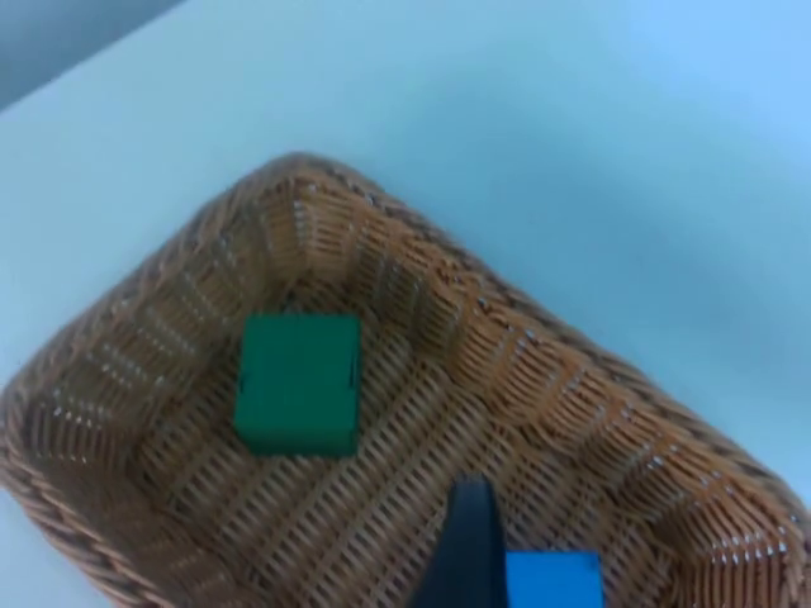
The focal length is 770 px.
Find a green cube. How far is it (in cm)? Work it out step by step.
Location: (299, 374)
Opposite edges: (295, 453), (299, 315)
Size in the image = √((299 - 295)² + (453 - 315)²) = 138 px
Real size ≈ 6.1 cm
Distance = focal length · real size / size in the image = 770 · 6.1 / 138 = 34.0 cm
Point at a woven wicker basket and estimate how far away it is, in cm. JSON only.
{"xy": [124, 461], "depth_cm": 34.9}
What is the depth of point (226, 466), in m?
0.353
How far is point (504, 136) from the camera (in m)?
0.455
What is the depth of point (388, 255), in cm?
35.8
